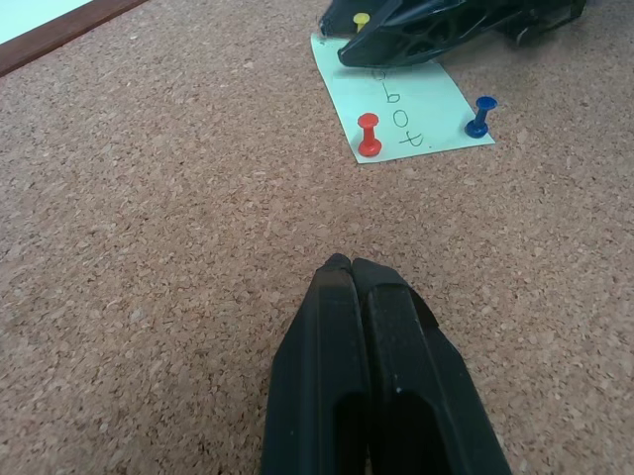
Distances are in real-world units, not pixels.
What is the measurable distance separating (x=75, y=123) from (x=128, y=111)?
19 mm

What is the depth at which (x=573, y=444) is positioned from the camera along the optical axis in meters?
0.08

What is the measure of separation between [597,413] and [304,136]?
114 mm

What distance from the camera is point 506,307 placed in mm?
101

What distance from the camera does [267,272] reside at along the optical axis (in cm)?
10.7

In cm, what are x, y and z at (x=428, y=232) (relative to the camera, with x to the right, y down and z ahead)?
(3.3, -0.3, 11.5)

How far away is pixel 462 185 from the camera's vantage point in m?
0.12

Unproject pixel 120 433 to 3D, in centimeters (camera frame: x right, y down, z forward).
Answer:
(-4.3, 4.3, 8.5)

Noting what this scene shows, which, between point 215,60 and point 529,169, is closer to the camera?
point 529,169

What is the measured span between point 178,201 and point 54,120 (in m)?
0.07

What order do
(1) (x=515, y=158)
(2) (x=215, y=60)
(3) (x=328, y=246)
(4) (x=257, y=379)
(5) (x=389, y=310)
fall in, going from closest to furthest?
(5) (x=389, y=310) < (4) (x=257, y=379) < (3) (x=328, y=246) < (1) (x=515, y=158) < (2) (x=215, y=60)

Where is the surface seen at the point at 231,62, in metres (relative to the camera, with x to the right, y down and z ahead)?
(-0.036, -0.076, 0.162)

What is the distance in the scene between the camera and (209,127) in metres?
0.14

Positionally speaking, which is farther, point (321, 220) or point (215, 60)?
point (215, 60)

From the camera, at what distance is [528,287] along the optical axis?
0.10m

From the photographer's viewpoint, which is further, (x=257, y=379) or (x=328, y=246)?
(x=328, y=246)

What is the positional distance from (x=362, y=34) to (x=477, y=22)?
0.04 m

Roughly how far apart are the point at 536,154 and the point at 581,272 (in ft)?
0.15

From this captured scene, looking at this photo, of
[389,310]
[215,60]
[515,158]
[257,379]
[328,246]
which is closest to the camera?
[389,310]

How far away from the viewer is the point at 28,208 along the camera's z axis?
11.9 cm

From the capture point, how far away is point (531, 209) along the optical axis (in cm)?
12.0

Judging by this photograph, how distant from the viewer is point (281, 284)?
10.5cm
